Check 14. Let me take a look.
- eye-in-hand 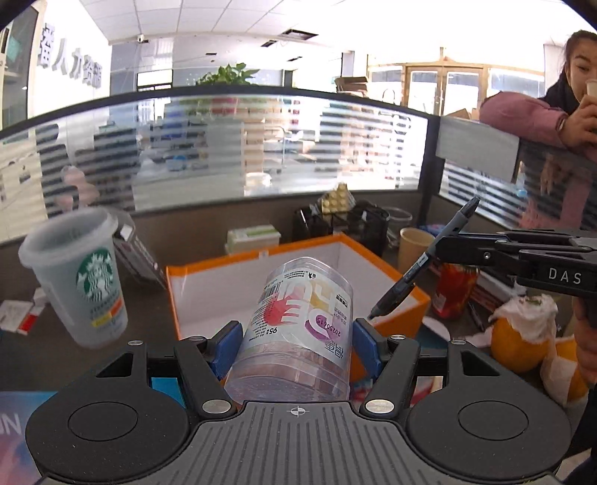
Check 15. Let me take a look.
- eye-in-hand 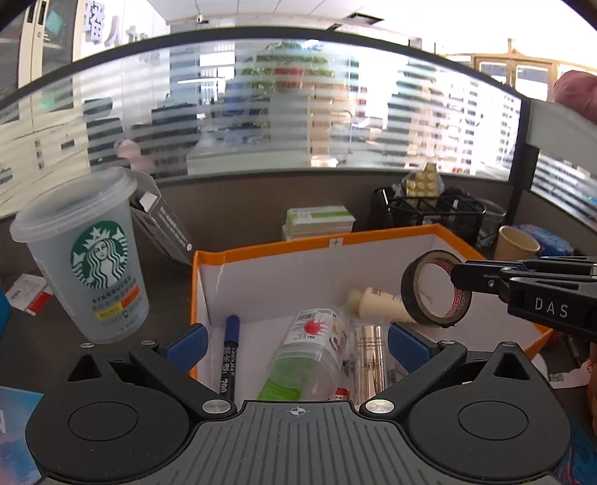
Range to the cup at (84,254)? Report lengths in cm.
20.5 centimetres.

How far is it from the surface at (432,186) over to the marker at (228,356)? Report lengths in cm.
41.7 centimetres.

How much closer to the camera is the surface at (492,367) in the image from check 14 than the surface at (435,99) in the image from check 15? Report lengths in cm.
31.2 centimetres.

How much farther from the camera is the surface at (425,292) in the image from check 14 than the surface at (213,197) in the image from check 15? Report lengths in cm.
11.4 centimetres.

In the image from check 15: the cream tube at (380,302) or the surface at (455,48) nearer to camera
The cream tube at (380,302).

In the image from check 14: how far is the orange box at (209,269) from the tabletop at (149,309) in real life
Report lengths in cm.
15.3 centimetres.

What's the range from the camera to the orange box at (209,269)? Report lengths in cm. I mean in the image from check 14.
36.9 centimetres.

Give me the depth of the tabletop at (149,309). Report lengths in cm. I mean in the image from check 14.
41.3 centimetres.

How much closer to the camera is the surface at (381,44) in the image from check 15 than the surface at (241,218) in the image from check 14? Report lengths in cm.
21.6 centimetres.

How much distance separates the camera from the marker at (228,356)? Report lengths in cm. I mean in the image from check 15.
25.8 centimetres.

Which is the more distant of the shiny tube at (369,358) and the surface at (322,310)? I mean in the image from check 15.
The surface at (322,310).

